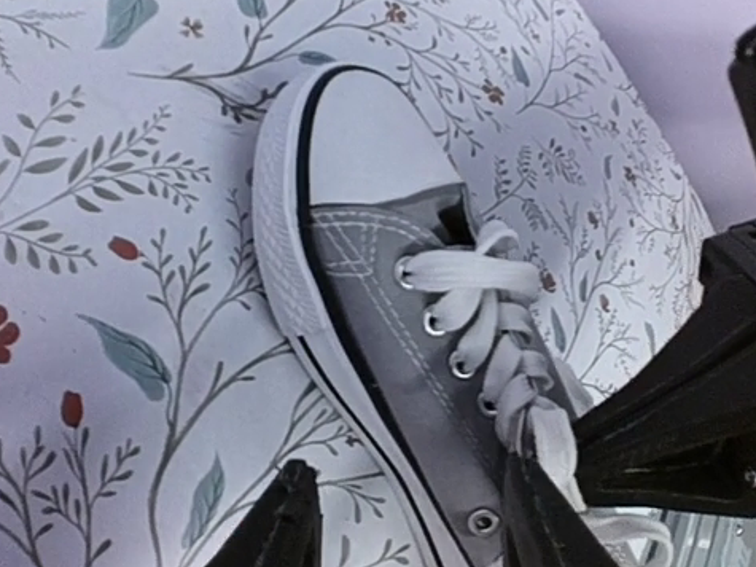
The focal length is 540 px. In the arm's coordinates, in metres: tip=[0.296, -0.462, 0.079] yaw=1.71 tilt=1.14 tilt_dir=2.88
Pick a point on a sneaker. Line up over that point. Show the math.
Sneaker: at (400, 298)
Where the gripper would land: (252, 483)
Error right in the image ≈ 0.020 m
Error up in the image ≈ 0.052 m
Image right, in the arm's axes = (cos(yaw), sin(yaw)) = (cos(1.71), sin(1.71)) = (-0.139, 0.990)
Image up, in the arm's axes = (-sin(yaw), cos(yaw)) = (-0.990, -0.139)
Move = error right × image right + error up × image up = 0.020 × (-0.139, 0.990) + 0.052 × (-0.990, -0.139) = (-0.054, 0.013) m
Target = tip + move = (0.296, -0.462) + (-0.054, 0.013) = (0.242, -0.449) m
Length of the move = √((-0.054)² + 0.013²) = 0.056 m
Lined up already (within 0.02 m)? 0.056 ≥ 0.02, so no
